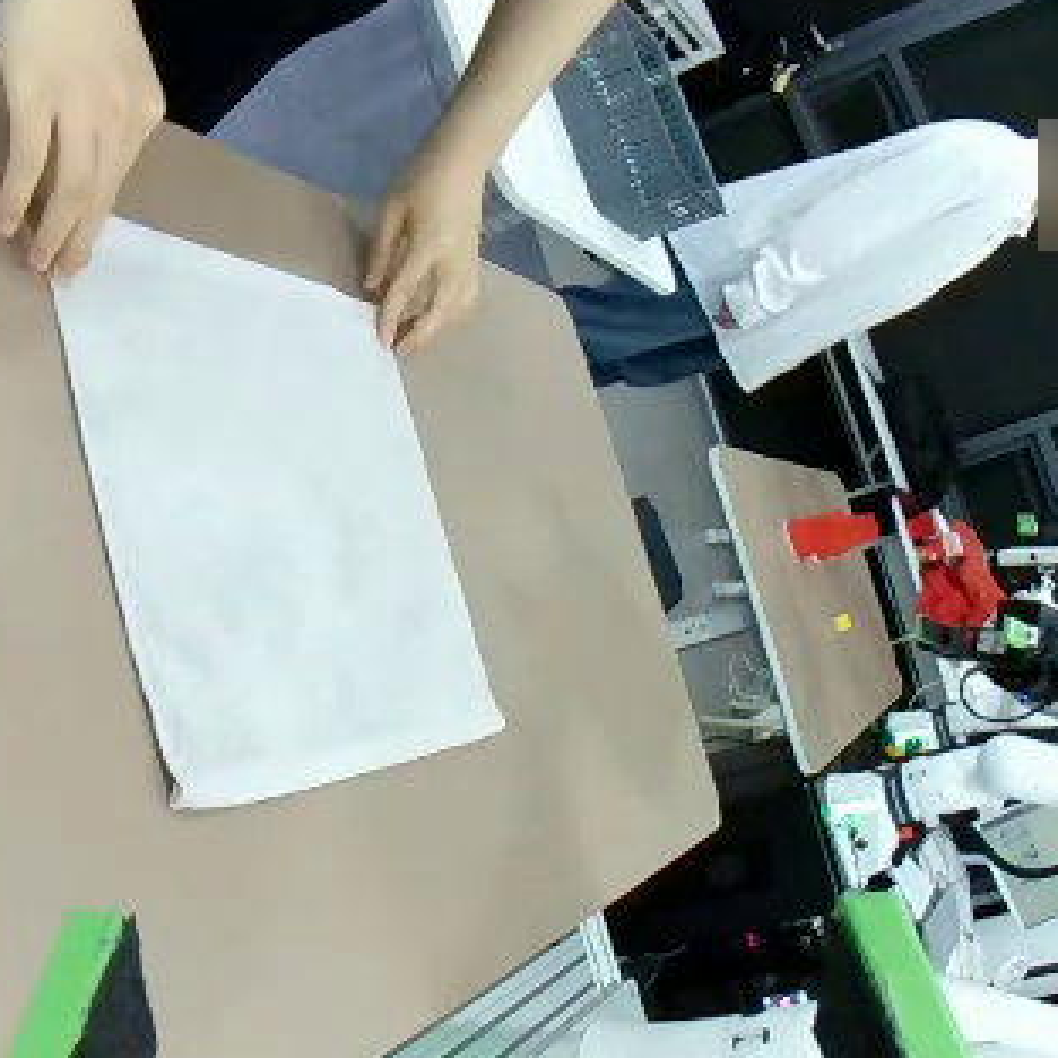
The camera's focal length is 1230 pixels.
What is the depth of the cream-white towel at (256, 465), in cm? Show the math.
True size ≈ 34.1 cm
Edges: (196, 245), (342, 778)
Apparent size = √((342 - 196)² + (778 - 245)²) = 553 px
Distance = focal length · true size / apparent size = 1230 · 34.1 / 553 = 75.8 cm
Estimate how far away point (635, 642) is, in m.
1.178
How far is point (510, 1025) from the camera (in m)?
1.032
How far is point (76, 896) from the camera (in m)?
0.509
